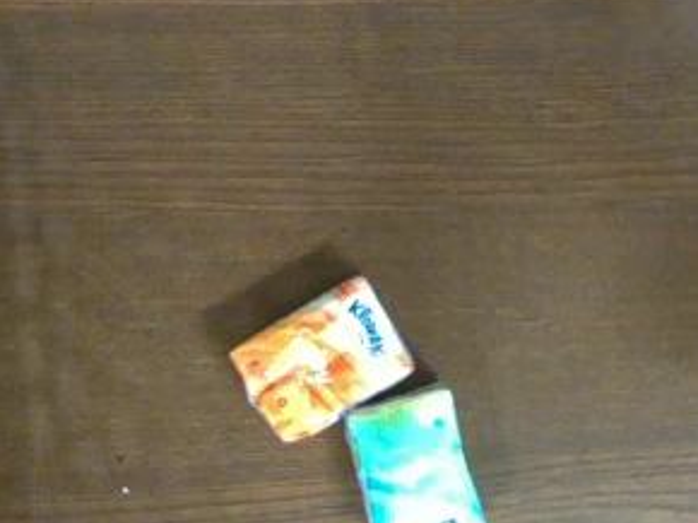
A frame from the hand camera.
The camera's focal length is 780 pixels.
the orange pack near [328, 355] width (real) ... 0.053 meters
